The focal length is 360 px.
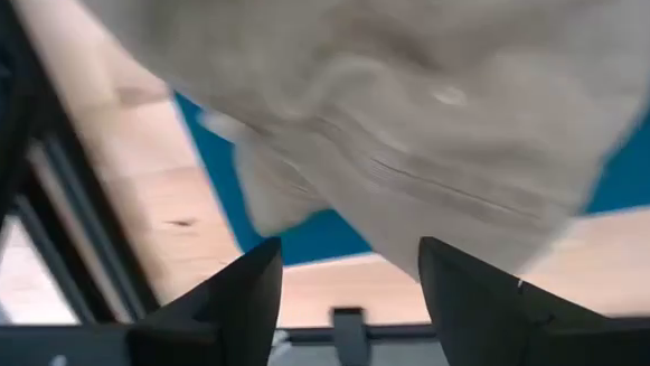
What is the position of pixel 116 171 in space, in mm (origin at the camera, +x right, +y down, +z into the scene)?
(-160, -9, 275)

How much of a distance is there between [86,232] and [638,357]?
13.56 inches

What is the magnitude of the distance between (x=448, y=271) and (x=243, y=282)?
0.157 ft

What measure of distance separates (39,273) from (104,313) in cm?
6.8

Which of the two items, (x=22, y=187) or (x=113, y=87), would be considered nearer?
(x=113, y=87)

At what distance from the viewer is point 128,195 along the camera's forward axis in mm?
283

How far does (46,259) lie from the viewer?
30.7cm

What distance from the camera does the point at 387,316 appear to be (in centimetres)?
28.9

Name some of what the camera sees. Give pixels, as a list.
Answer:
- tan hat [406,100]

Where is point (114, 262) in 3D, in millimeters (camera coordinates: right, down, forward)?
(-179, 68, 302)

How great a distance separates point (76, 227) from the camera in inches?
11.74

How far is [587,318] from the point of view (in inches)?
2.41

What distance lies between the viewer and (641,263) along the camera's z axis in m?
0.237

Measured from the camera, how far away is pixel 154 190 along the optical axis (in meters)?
0.276

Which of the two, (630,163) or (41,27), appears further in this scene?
(41,27)

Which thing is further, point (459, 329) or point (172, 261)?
point (172, 261)

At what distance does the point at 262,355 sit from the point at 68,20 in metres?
0.259

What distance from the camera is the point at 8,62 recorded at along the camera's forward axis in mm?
231
